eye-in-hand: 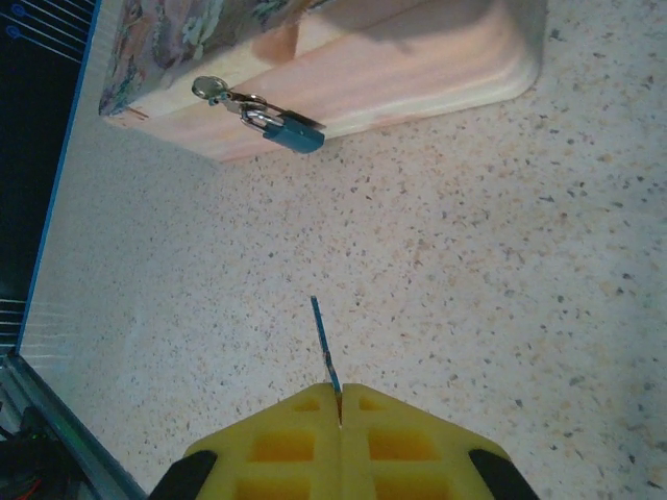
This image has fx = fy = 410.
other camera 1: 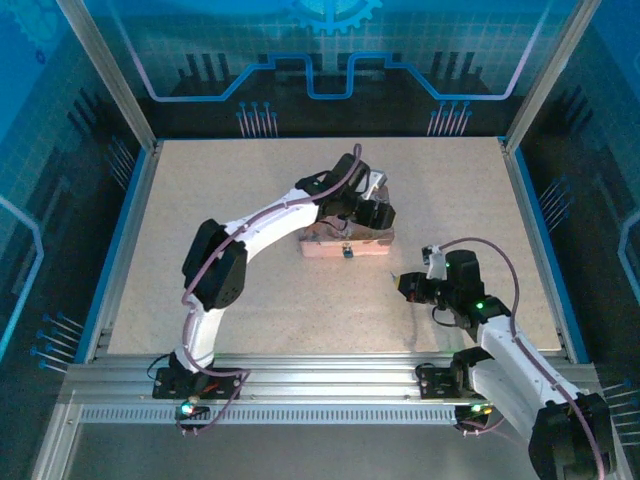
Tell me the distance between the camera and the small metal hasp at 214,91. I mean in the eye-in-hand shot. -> 7.4 in
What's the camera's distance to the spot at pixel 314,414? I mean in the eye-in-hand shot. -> 3.0 in
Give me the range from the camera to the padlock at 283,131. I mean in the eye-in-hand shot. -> 8.2 in
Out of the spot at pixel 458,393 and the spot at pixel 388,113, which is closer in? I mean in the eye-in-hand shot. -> the spot at pixel 458,393
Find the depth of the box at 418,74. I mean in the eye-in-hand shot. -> 6.3 in
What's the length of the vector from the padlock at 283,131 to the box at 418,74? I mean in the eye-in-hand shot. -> 3.1 in
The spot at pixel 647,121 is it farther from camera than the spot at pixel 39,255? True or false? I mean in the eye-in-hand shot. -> false
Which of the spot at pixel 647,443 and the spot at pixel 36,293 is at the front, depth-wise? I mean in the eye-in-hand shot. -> the spot at pixel 647,443
